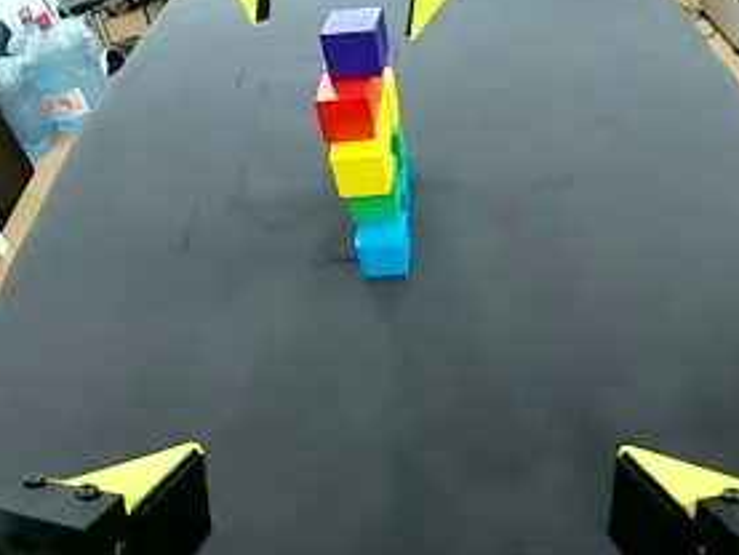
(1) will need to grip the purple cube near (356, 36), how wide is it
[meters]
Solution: I'd estimate 0.036 m.
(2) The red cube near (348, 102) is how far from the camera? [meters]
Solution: Roughly 0.298 m.
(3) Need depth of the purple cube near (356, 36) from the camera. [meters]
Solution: I'd say 0.286 m.
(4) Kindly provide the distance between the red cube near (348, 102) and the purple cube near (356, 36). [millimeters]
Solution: Estimated: 37 mm.
